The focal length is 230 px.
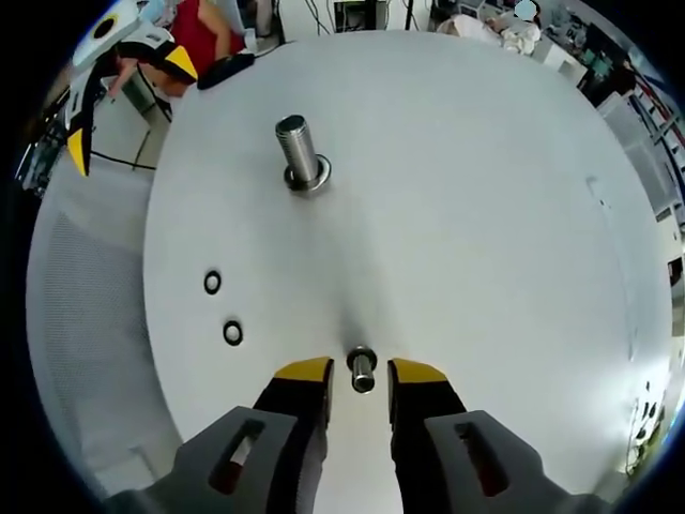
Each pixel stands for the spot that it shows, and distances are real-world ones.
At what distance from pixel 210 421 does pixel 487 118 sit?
422 mm

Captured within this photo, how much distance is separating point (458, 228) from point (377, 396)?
135 mm

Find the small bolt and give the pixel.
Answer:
(362,366)

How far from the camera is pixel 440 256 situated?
155 millimetres

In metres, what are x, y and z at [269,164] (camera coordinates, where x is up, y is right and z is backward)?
(0.089, -0.074, -0.184)

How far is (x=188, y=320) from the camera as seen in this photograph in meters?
0.15

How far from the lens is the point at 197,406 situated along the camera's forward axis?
5.12 inches

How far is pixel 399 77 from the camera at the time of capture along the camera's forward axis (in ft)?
0.72

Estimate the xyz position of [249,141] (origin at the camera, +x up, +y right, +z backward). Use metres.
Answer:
(0.124, -0.104, -0.195)

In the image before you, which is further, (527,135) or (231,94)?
(231,94)

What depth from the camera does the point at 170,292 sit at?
0.16m

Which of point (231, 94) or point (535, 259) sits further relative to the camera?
point (231, 94)

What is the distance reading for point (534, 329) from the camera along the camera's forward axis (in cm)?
13.5

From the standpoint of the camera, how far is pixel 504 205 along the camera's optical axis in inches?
6.47

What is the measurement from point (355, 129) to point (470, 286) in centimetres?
17.2

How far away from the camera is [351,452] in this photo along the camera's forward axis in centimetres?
12.0

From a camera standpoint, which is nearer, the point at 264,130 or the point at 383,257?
the point at 383,257

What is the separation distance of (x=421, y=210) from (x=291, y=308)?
0.391 ft
